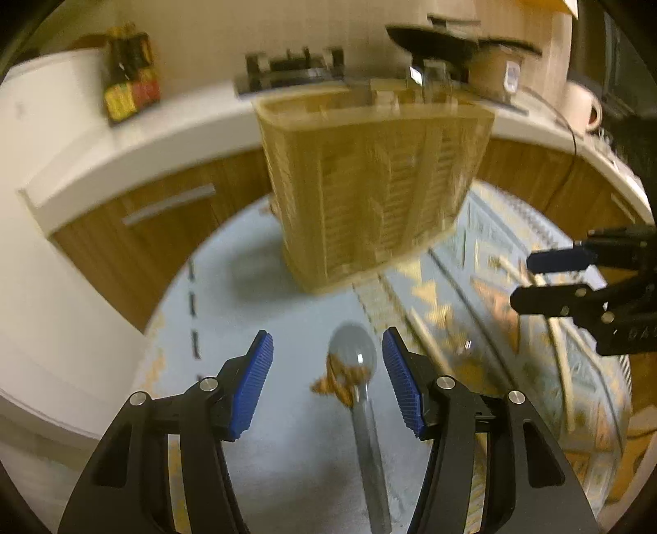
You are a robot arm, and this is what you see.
1. Depth of the point at (x=308, y=229) from the viewer?
153 mm
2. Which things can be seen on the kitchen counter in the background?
There are dark bottles with yellow labels, a stovetop, a dark pan, a pot and a light-coloured mug.
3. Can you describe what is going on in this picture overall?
A gripper with blue-ridged finger pads is reaching over a patterned table in a kitchen, with another black gripper at the right. A woven basket and a spoon are on the table. Behind them are wood-fronted cabinets under a pale counter holding bottles and cookware.
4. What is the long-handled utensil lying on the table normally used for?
It is a spoon, normally used for eating, stirring or scooping food.
